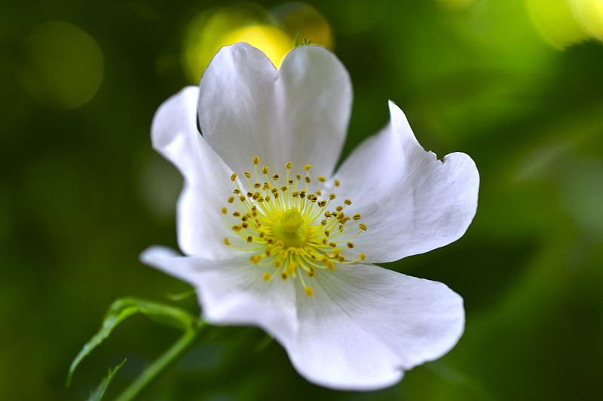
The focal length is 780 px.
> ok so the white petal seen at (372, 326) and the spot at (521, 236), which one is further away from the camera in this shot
spot at (521, 236)
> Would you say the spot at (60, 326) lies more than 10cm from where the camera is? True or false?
true
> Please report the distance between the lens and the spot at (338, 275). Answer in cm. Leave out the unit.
10.6
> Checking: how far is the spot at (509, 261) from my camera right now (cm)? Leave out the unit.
11.6
